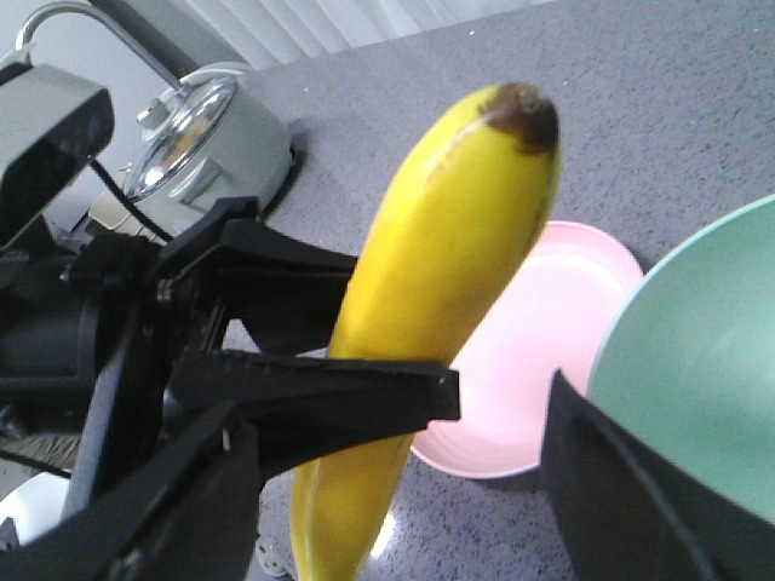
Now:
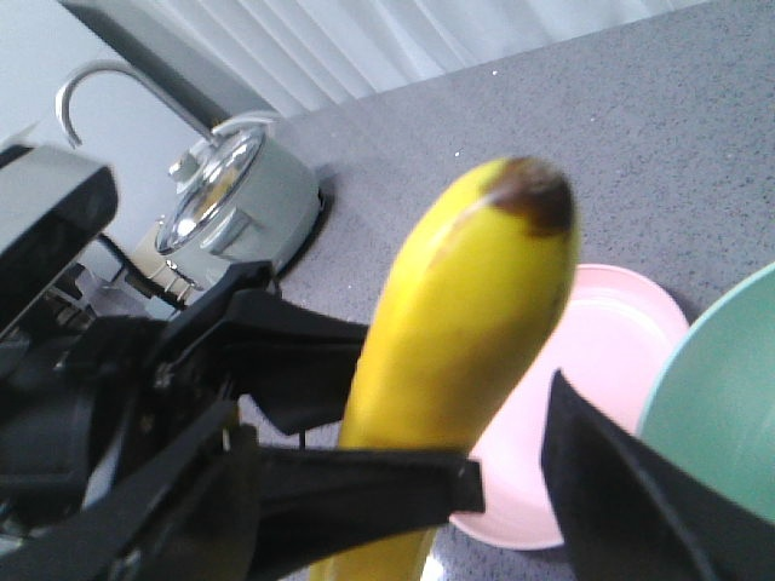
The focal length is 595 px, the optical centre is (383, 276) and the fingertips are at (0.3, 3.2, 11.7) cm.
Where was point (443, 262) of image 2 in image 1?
[440, 176]
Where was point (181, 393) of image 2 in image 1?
[180, 308]
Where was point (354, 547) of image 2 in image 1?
[345, 445]
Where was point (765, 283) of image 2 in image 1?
[718, 234]
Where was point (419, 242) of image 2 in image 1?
[417, 162]
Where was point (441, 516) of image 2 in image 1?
[420, 422]
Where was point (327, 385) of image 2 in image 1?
[314, 312]
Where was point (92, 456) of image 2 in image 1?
[98, 360]
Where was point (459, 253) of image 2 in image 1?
[456, 168]
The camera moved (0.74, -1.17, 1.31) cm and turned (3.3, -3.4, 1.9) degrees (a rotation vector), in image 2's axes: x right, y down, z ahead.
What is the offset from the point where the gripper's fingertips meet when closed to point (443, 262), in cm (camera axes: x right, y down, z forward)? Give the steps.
Same point in image 1: (440, 176)
Lens distortion: small
Without the rotation = (440, 176) rotated by (-3.3, 3.4, -1.9) degrees = (472, 208)
Parallax in y = 208 - 262 = -54 px
Pixels from centre = 208 - 276 = -68 px
Depth = (focal length * move down - pixels from centre * move ahead) / parallax = (595 * (-1.17) - (-68) * 1.31) / (-54) = (-696.15 - (-89.08)) / (-54) = -607.07 / (-54) = 11.2 cm
Right of the camera = (x - centre x) * depth / focal length = (443 - 383) * 11.2 / 595 = 1.1 cm
Down from the camera = (y - centre y) * depth / focal length = (262 - 276) * 11.2 / 595 = -0.3 cm
Offset = (right, down, depth) - fingertips = (1.1, -0.3, 11.2) - (0.3, 3.2, 11.7) = (0.8, -3.5, -0.5) cm
Would closing now pinch that exact spot? no
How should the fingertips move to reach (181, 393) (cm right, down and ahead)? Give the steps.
Same point in image 1: (180, 308)
Lens distortion: small
Without the rotation = (180, 308) rotated by (-3.3, 3.4, -1.9) degrees = (219, 348)
Parallax in y = 348 - 393 = -45 px
Pixels from centre = 348 - 276 = 72 px
Depth = (focal length * move down - pixels from centre * move ahead) / parallax = (595 * (-1.17) - 72 * 1.31) / (-45) = (-696.15 - 94.32) / (-45) = -790.47 / (-45) = 17.6 cm
Right of the camera = (x - centre x) * depth / focal length = (181 - 383) * 17.6 / 595 = -6.0 cm
Down from the camera = (y - centre y) * depth / focal length = (393 - 276) * 17.6 / 595 = 3.5 cm
Offset = (right, down, depth) - fingertips = (-6.0, 3.5, 17.6) - (0.3, 3.2, 11.7) = (-6.3, 0.3, 5.9) cm
Would closing now pinch that exact spot? no
